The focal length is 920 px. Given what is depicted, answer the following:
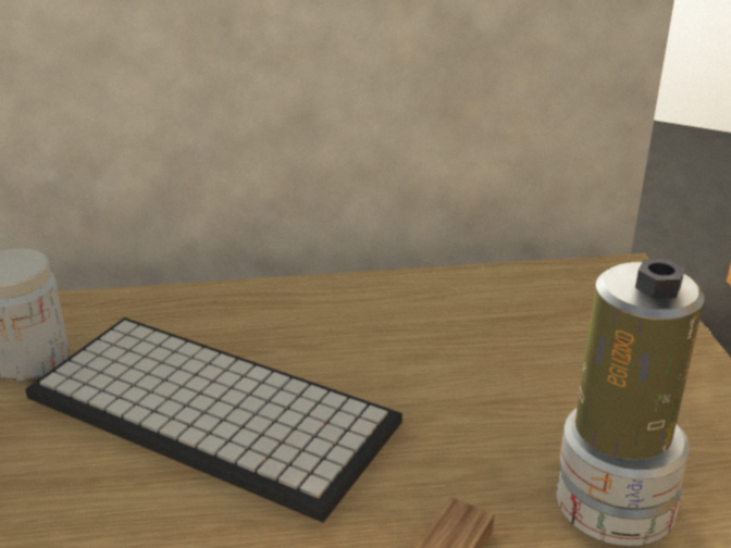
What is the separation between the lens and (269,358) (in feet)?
2.79

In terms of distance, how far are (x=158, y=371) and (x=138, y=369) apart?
0.02 meters

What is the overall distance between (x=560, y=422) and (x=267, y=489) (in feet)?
0.84

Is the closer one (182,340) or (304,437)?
(304,437)

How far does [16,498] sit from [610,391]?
44.4cm

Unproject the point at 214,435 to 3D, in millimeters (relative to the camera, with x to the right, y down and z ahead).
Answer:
(-121, 130, 733)

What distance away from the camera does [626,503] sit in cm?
63.6

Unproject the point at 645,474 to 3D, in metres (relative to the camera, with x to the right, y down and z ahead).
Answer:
(0.187, 0.134, 0.624)

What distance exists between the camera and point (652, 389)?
597 mm

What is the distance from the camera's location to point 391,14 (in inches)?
35.84

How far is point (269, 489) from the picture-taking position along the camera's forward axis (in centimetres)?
68.5

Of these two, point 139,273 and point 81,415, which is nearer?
point 81,415

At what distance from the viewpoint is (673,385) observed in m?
0.60

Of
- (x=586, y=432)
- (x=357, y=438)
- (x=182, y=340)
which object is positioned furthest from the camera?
(x=182, y=340)

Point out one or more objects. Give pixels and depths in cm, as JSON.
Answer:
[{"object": "nut", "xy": [659, 278], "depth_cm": 57.5}, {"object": "keyboard", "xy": [221, 414], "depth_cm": 75.2}]

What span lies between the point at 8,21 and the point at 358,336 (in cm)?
45.0

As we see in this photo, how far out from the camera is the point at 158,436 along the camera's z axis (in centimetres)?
73.2

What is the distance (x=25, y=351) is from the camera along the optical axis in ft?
2.60
